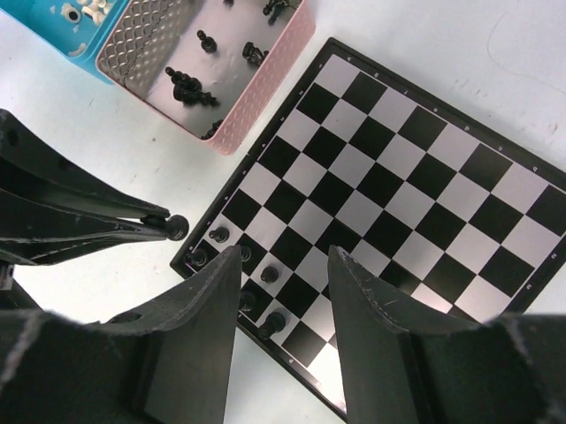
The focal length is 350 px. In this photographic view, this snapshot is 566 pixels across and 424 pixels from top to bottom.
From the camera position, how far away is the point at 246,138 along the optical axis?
366 millimetres

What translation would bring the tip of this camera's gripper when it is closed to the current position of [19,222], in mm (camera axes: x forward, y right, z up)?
(4, -119, 13)

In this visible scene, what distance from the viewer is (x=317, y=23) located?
0.356 m

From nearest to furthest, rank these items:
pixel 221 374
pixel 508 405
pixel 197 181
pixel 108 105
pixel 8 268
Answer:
1. pixel 508 405
2. pixel 221 374
3. pixel 8 268
4. pixel 197 181
5. pixel 108 105

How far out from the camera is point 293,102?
340 millimetres

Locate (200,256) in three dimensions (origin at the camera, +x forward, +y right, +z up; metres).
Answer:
(0.347, -0.087, -0.043)

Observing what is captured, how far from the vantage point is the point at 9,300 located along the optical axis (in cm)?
42.8

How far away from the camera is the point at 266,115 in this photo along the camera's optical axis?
36.2 cm

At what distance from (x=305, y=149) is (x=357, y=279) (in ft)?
0.802

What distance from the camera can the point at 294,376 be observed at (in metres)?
0.320

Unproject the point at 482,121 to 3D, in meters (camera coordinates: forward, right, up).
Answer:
(0.310, 0.177, 0.084)

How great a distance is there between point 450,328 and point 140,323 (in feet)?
0.200

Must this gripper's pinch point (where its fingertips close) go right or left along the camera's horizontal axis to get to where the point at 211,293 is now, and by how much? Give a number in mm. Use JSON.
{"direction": "left", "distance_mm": 19}

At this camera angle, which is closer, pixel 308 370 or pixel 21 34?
pixel 308 370

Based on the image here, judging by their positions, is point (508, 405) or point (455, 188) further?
point (455, 188)

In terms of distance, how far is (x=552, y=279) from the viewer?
0.284m

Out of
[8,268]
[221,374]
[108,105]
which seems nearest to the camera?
[221,374]

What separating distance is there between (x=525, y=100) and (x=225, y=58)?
29.6 centimetres

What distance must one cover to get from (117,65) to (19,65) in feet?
0.595

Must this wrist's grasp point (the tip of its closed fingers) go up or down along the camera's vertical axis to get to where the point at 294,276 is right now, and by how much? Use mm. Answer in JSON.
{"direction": "down", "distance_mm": 42}

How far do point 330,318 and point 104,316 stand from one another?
0.849ft

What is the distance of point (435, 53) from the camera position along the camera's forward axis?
1.063 ft

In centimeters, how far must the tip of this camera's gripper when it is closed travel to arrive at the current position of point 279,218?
18.5

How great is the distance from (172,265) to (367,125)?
23.9cm

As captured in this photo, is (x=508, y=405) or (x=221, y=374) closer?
(x=508, y=405)

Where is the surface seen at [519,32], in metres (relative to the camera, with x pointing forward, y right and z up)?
(0.307, 0.209, 0.164)

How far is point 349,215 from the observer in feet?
1.043
